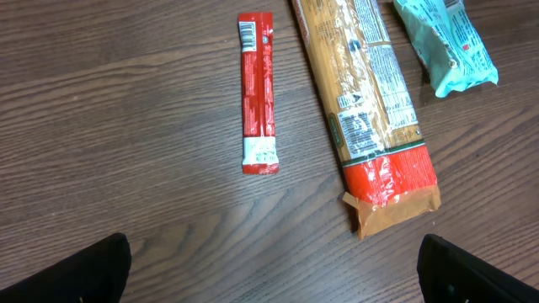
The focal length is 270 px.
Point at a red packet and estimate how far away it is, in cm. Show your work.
Position in the image: (261, 161)
Edge pixels: (243, 93), (272, 92)
Apparent size = √((272 − 243)² + (93 − 92)²) = 29 px
Physical size ≈ 2.8 cm
Distance = focal length × physical size / apparent size = 270 × 2.8 / 29 = 26.1 cm
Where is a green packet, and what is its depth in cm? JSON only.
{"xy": [444, 36], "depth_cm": 26.8}
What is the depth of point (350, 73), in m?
0.249
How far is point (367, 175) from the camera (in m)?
0.244
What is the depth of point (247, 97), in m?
0.255
